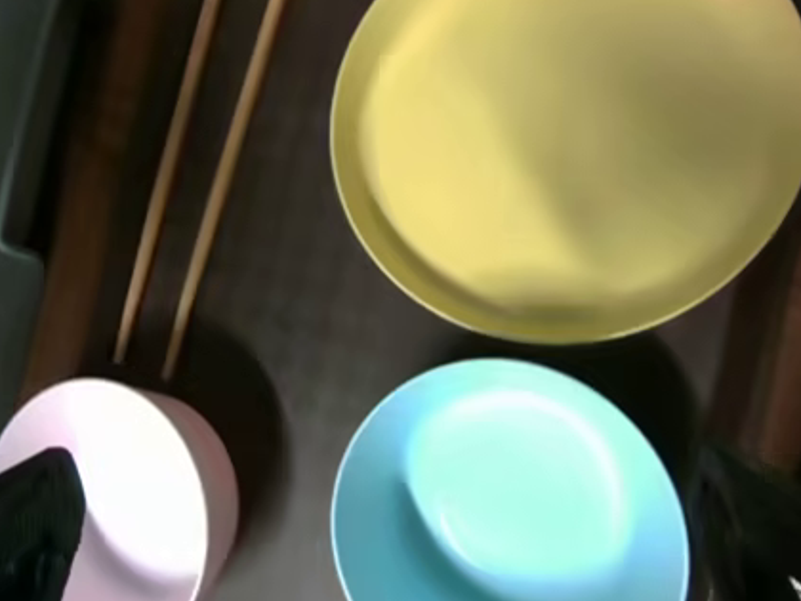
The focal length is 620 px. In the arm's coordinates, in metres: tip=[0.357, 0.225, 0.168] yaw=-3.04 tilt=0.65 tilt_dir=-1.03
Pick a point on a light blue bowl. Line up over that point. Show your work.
Light blue bowl: pixel (512, 495)
Where the gripper would land: (501, 417)
Gap right in the picture ≈ 0.003 m
Gap up in the picture ≈ -0.031 m
Picture right, in the arm's axes = (cos(yaw), sin(yaw)) = (cos(-3.04), sin(-3.04)) = (-0.995, -0.101)
Picture up, in the arm's axes = (-sin(yaw), cos(yaw)) = (0.101, -0.995)
Move = gap right × picture right + gap up × picture up = 0.003 × (-0.995, -0.101) + (-0.031) × (0.101, -0.995) = (-0.006, 0.031) m
New position = tip + move = (0.357, 0.225) + (-0.006, 0.031) = (0.351, 0.256) m
Distance to move = √((-0.006)² + 0.031²) = 0.032 m
Lined up to begin with (within 0.02 m)? 0.032 ≥ 0.02, so no
